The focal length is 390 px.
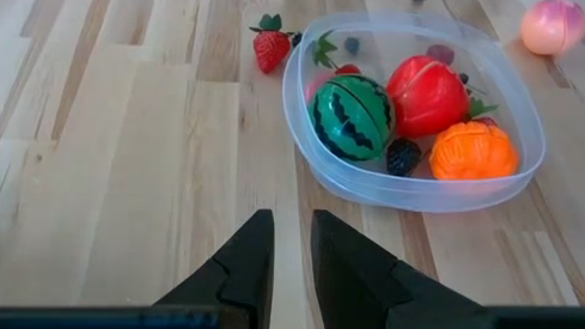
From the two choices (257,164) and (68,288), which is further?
(257,164)

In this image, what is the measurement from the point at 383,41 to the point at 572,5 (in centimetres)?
17.5

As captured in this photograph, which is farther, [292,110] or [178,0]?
[178,0]

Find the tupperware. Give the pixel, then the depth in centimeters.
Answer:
(412, 188), 25.3 centimeters

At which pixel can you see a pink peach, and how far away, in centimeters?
(554,25), 36.9 centimeters

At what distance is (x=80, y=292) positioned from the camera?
22.1 centimetres

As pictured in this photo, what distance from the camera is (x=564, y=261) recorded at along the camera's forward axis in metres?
0.273

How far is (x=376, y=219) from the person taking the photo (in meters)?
0.273

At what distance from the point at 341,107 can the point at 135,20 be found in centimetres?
24.1

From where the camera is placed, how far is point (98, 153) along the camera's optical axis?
27.5 cm

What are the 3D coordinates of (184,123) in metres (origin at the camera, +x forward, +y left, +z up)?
(0.300, 0.085, 0.032)

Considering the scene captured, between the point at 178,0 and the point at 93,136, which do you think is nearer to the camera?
the point at 93,136

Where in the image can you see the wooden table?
(93, 134)

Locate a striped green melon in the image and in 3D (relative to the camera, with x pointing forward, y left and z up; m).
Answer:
(352, 120), at (0.241, -0.036, 0.027)

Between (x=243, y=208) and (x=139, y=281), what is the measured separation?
8.1cm

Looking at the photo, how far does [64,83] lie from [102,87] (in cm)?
3.3

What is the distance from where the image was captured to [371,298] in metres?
0.065

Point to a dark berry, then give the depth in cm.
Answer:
[402, 156], 27.2 cm

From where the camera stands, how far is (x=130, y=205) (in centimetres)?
25.6

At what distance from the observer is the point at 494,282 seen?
0.258 meters

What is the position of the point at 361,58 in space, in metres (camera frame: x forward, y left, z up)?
(0.363, -0.063, 0.098)

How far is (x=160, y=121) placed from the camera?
0.979ft

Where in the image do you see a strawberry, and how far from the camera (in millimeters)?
(270,46), 330 millimeters
